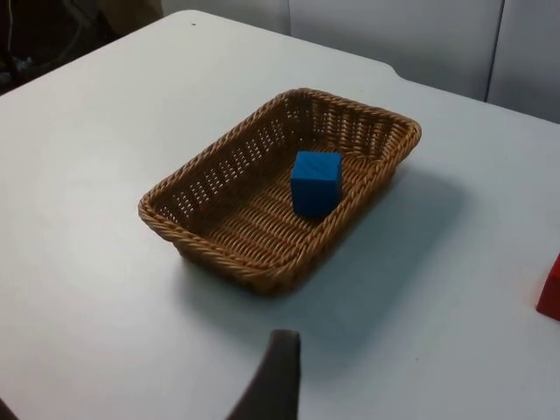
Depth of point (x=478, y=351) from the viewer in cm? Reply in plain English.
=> Judging by eye, point (x=478, y=351) is 46.8 centimetres from the camera.
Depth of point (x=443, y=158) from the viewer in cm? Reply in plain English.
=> Judging by eye, point (x=443, y=158) is 67.8 centimetres from the camera.
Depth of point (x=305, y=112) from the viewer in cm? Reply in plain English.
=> Judging by eye, point (x=305, y=112) is 70.6 centimetres from the camera.
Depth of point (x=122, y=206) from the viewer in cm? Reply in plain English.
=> Judging by eye, point (x=122, y=206) is 65.1 centimetres from the camera.
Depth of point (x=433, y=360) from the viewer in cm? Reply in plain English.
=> Judging by eye, point (x=433, y=360) is 46.4 centimetres from the camera.
